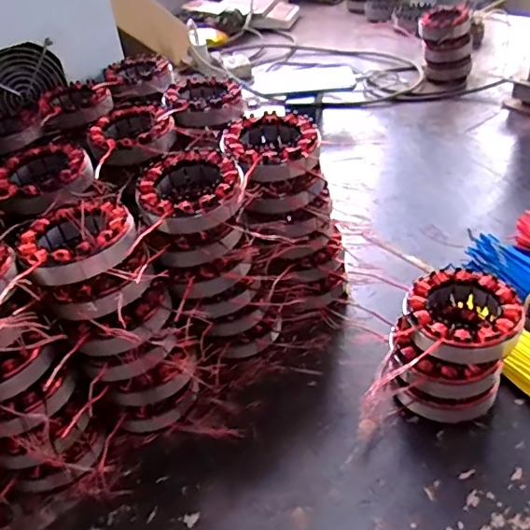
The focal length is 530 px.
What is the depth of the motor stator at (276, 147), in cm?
48.7
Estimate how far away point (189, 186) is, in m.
0.430
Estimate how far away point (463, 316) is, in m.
0.407
